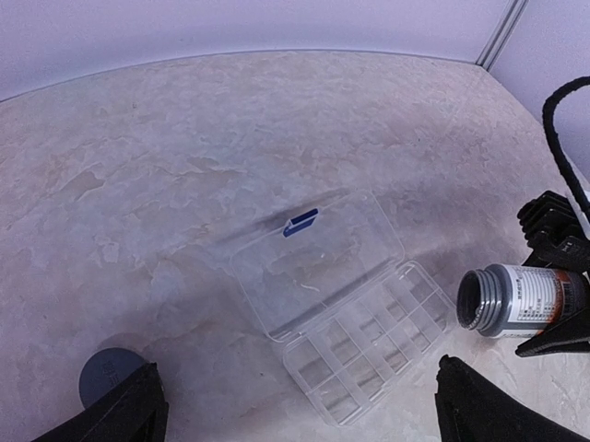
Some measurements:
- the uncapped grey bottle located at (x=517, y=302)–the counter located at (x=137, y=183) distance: 11.8 inches
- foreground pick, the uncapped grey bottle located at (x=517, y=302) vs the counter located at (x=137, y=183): the uncapped grey bottle
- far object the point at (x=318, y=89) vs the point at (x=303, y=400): the point at (x=318, y=89)
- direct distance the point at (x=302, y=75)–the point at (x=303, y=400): 14.6 inches
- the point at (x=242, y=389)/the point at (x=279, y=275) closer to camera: the point at (x=242, y=389)
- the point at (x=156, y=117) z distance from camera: 12.0 inches
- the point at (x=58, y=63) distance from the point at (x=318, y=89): 13.9 inches
